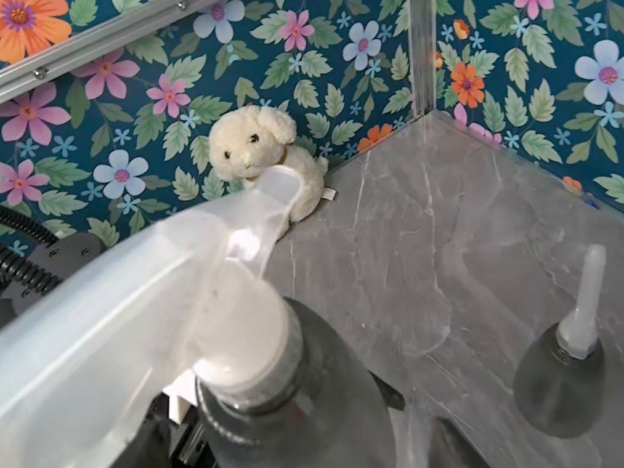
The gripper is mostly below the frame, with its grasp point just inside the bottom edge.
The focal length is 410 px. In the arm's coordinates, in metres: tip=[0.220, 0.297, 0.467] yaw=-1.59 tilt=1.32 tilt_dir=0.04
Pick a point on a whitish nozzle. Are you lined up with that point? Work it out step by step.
Whitish nozzle: pixel (579, 326)
Going straight down, the gripper lands: below the image
Error right in the image ~ 0.198 m
Error up in the image ~ 0.174 m
Image right, in the arm's axes = (cos(yaw), sin(yaw)) = (cos(-1.59), sin(-1.59)) = (-0.019, -1.000)
Image up, in the arm's axes = (-sin(yaw), cos(yaw)) = (1.000, -0.019)
Move = error right * image right + error up * image up = 0.198 * (-0.019, -1.000) + 0.174 * (1.000, -0.019) = (0.170, -0.201) m
Goal = tip + move = (0.220, 0.297) + (0.170, -0.201) = (0.390, 0.096) m
Distance to move = sqrt(0.170**2 + (-0.201)**2) = 0.263 m
Lined up (within 0.02 m)? 0.263 >= 0.02, so no
